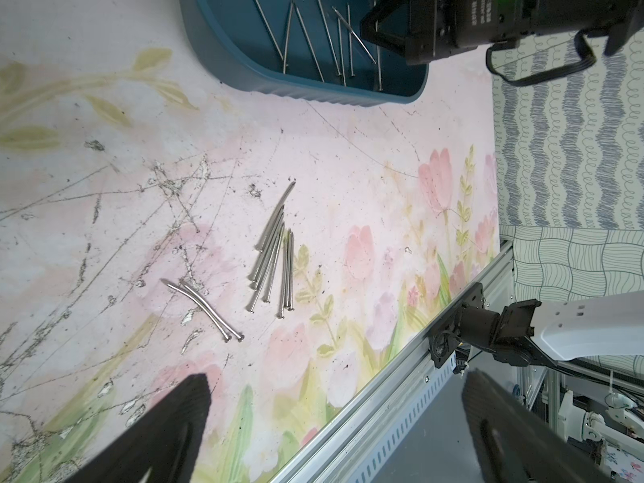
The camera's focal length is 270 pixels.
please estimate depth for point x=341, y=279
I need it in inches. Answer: Depth: 12.8 inches.
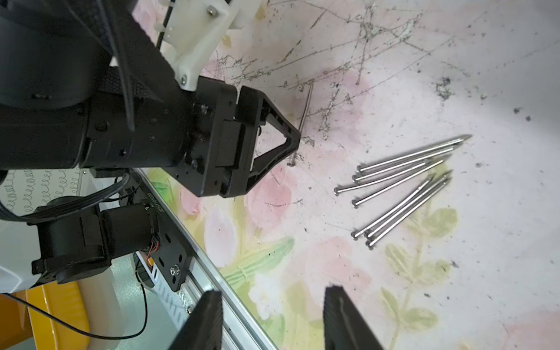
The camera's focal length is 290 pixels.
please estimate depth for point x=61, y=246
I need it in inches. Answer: Depth: 13.3 inches.
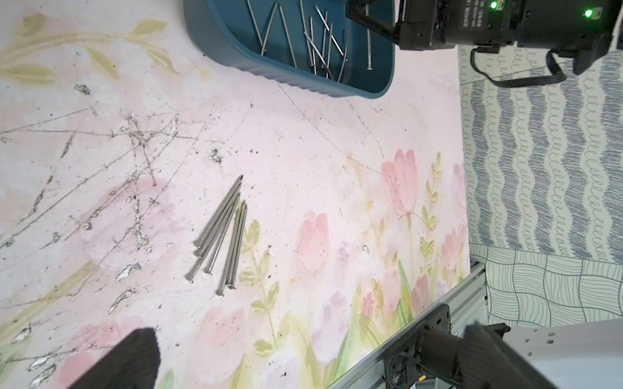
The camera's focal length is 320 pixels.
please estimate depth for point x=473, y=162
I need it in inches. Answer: Depth: 29.8 inches.
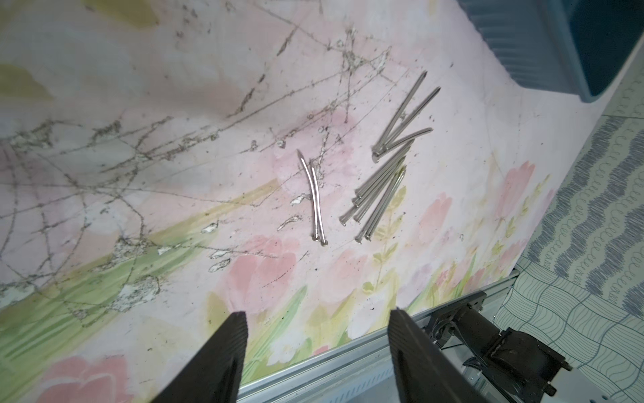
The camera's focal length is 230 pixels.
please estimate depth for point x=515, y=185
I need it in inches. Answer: Depth: 14.9 inches.
